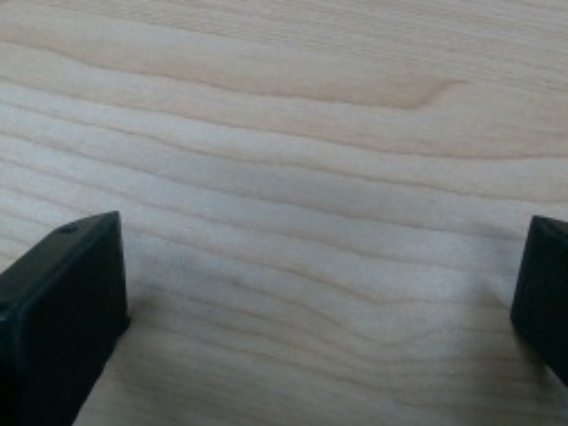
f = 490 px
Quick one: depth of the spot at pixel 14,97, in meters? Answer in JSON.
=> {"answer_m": 0.127}
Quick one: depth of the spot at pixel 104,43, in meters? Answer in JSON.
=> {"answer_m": 0.137}
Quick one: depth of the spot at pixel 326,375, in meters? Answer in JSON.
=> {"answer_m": 0.095}
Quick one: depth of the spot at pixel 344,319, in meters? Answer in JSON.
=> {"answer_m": 0.101}
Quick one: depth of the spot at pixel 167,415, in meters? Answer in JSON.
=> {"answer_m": 0.091}
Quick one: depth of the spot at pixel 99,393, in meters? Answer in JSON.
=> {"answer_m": 0.093}
